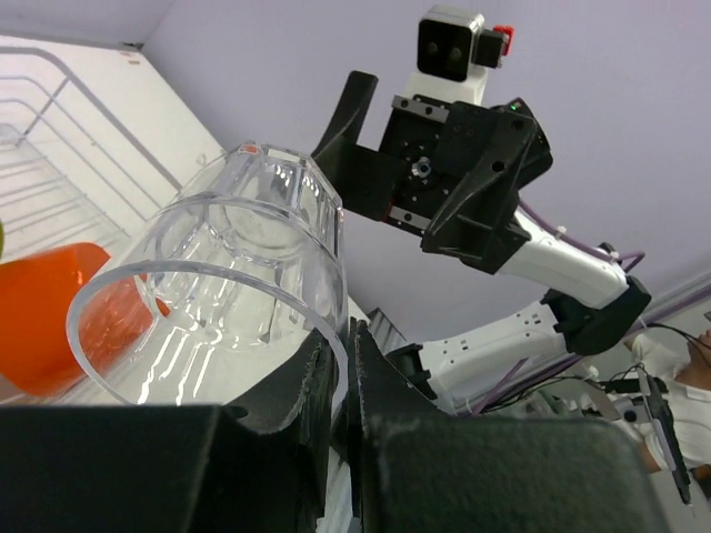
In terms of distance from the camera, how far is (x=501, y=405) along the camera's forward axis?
0.976 meters

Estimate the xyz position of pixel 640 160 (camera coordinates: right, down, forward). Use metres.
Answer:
(0.490, -0.193, 0.756)

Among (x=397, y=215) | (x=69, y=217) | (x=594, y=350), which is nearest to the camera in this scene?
(x=397, y=215)

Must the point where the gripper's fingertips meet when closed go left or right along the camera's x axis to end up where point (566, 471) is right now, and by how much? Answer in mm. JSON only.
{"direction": "right", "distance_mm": 23}

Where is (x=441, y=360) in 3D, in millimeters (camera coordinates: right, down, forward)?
(112, 128, 615)

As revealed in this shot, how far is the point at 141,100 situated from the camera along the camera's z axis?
743 mm

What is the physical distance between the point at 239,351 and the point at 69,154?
542 millimetres

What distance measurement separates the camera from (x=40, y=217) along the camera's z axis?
475mm

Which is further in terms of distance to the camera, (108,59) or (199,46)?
(199,46)

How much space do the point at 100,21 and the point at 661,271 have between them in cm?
110.6

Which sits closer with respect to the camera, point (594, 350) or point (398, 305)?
point (594, 350)

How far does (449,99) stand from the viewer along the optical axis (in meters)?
0.323

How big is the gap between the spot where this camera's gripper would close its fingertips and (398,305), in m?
0.818

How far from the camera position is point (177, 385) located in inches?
6.08

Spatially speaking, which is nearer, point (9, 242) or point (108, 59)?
point (9, 242)

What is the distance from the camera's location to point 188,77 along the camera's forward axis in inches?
34.61

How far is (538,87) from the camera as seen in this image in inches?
29.55

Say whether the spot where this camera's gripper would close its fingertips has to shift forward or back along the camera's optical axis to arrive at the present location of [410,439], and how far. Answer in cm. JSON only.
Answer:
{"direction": "back", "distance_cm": 11.1}

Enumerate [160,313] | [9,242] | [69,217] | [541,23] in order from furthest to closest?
[541,23], [69,217], [9,242], [160,313]

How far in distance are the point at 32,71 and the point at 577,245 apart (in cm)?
75.0

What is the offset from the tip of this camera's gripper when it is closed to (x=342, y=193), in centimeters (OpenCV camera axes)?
(-0.7, -8.4, 18.9)

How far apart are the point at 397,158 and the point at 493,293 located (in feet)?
2.070

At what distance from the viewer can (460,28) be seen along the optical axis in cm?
29.3

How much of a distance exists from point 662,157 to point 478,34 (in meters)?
0.629

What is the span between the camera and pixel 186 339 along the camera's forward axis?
0.161 meters

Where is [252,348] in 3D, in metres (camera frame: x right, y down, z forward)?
(-0.042, 0.030, 0.165)

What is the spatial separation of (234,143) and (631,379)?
105.3cm
